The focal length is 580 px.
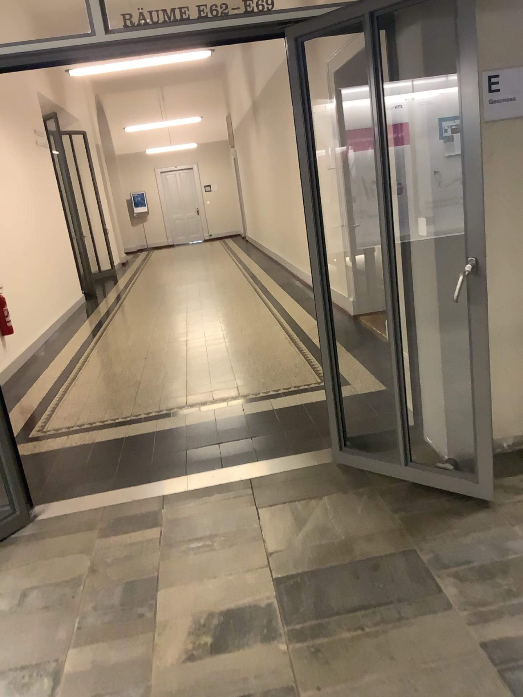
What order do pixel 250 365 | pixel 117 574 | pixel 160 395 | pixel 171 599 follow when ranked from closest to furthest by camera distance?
pixel 171 599 → pixel 117 574 → pixel 160 395 → pixel 250 365

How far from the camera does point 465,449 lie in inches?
106

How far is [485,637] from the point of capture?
184 cm

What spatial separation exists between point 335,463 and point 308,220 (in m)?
1.25

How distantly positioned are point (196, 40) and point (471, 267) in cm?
154

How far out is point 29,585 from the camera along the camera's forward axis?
242cm

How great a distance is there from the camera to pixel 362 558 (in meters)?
2.29

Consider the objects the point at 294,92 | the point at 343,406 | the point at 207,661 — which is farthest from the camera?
the point at 343,406

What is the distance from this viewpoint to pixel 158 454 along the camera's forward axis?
3467mm

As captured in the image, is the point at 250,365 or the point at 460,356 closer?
the point at 460,356

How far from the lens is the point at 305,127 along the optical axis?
266 centimetres

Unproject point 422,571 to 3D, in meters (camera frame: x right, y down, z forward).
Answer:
(0.61, 0.87, 2.18)

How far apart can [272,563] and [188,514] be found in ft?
1.94

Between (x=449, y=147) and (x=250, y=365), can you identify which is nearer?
(x=449, y=147)

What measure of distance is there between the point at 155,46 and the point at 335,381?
6.06ft

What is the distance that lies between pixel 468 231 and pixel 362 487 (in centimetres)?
130

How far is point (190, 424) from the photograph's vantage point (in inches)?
151

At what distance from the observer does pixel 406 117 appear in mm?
2742

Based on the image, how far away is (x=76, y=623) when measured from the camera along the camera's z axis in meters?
2.17

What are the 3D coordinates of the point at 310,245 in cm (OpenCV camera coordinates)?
(24, -46, 281)

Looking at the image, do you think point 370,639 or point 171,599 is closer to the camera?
point 370,639

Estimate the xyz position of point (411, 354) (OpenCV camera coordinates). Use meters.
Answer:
(0.80, 0.07, 3.08)

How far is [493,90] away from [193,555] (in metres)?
2.41
